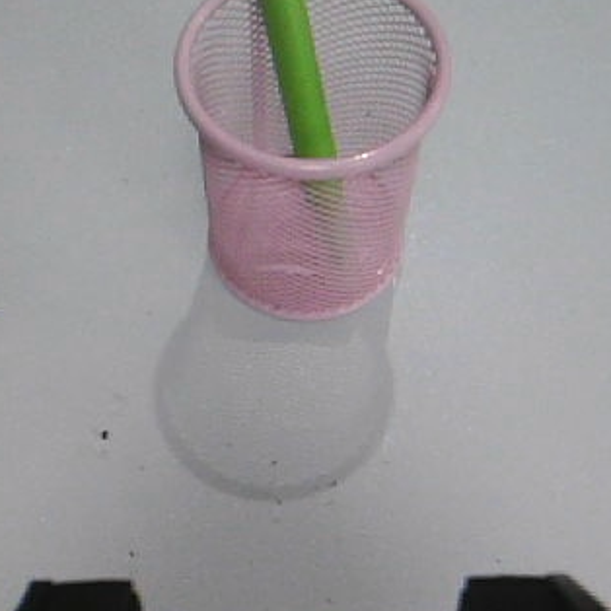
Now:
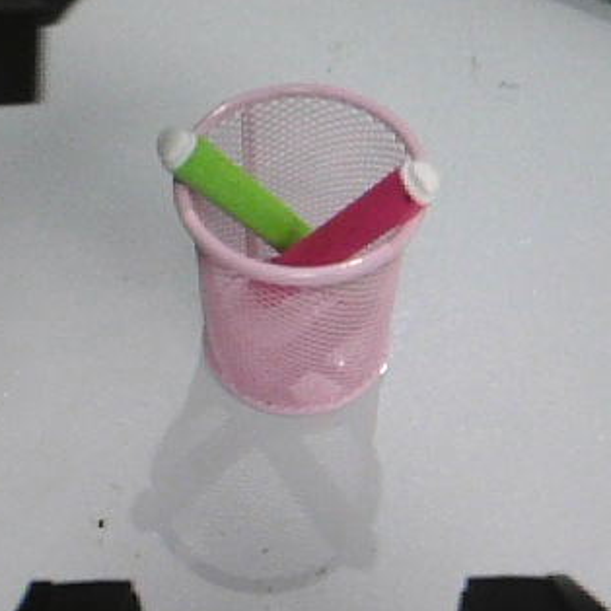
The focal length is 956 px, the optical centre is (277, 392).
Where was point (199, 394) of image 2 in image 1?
[204, 299]
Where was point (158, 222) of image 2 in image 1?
[160, 120]
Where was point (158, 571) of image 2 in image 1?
[163, 482]
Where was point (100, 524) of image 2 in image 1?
[103, 435]
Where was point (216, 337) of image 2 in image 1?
[222, 241]
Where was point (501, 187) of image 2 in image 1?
[523, 82]
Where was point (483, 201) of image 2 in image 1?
[504, 96]
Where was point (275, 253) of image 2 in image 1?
[283, 148]
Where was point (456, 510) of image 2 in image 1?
[470, 422]
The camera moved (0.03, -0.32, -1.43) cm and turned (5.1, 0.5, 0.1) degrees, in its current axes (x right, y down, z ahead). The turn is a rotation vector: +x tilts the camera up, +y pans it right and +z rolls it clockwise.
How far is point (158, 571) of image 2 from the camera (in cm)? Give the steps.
Same point in image 1: (163, 482)
Lens distortion: small
Without the rotation = (163, 482) rotated by (-5.1, -0.5, -0.1) degrees = (153, 569)
Disparity in x = 153 − 158 = -5 px, too small to triangulate
Estimated depth ≈ 36.8 cm
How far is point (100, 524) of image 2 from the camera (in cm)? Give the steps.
Same point in image 1: (103, 435)
Lens distortion: small
Without the rotation = (103, 435) rotated by (-5.1, -0.5, -0.1) degrees = (93, 521)
Disparity in x = 93 − 100 = -7 px, too small to triangulate
Estimated depth ≈ 37.7 cm
